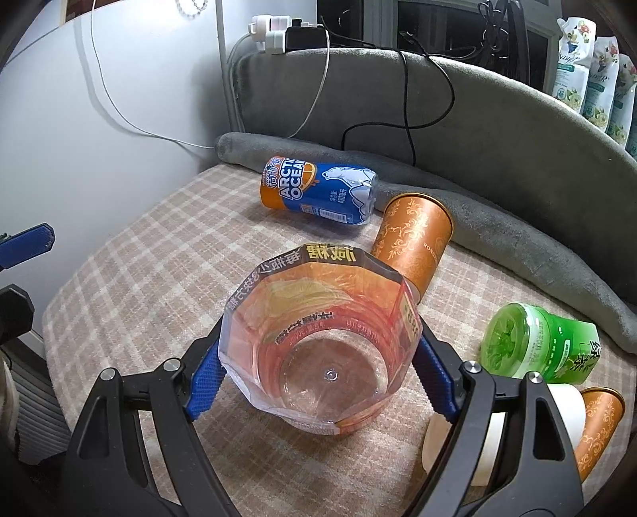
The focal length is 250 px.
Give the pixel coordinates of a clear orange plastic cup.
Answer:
(319, 342)

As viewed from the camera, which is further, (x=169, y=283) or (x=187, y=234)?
(x=187, y=234)

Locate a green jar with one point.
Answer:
(542,346)

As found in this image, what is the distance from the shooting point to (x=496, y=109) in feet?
0.560

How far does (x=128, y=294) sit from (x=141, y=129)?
29.2 cm

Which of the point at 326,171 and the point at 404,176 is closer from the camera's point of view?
the point at 326,171

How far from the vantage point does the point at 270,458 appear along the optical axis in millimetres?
115

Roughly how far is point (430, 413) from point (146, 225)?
39.7 centimetres

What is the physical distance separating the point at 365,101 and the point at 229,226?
9.00 inches

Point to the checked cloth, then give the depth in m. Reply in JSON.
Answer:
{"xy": [159, 278], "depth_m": 0.220}

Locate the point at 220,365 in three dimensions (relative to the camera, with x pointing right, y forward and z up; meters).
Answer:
(-0.039, 0.083, -0.045)

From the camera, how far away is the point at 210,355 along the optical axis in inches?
3.05

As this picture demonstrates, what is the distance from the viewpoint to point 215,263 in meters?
0.237

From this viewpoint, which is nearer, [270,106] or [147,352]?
[147,352]

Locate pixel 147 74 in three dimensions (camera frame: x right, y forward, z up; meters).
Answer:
(-0.288, 0.251, 0.297)

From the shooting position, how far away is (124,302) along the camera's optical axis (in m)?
0.197

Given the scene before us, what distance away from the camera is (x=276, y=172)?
255mm

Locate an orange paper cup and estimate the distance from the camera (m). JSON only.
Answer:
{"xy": [410, 243], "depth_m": 0.178}

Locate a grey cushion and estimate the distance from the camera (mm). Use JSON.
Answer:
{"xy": [478, 119], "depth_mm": 191}

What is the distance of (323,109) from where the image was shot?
30.4 centimetres

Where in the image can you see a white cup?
(498, 430)

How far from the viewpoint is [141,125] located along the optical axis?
29.4 centimetres

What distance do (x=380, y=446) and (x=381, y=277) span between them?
0.120 m
